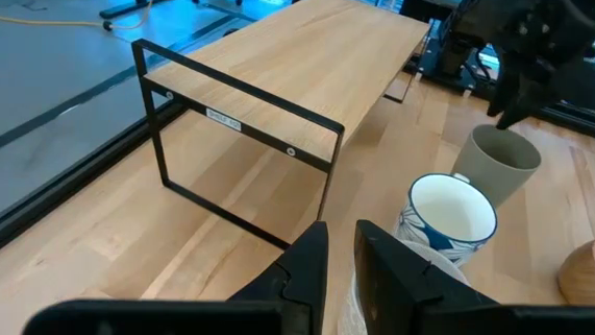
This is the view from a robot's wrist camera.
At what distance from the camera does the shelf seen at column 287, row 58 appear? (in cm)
38.7 cm

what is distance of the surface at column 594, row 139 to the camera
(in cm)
64.2 cm

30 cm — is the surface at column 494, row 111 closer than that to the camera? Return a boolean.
False

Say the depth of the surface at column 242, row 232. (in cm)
38.6 cm

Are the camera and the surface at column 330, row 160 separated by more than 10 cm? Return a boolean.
True

